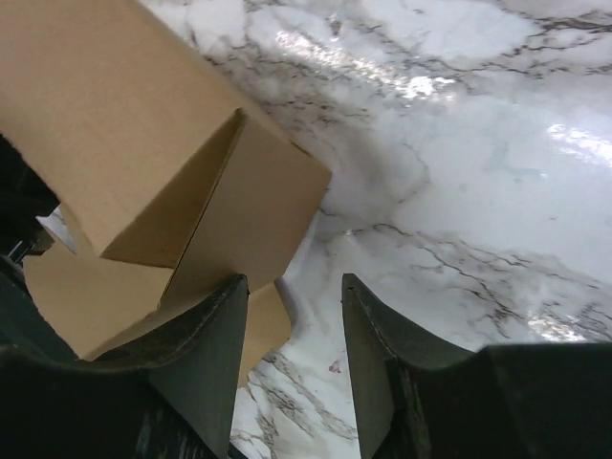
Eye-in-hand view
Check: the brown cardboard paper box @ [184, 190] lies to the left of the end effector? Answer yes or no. yes
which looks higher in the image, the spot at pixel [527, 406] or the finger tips the finger tips
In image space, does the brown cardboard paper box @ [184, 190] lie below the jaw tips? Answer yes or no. no
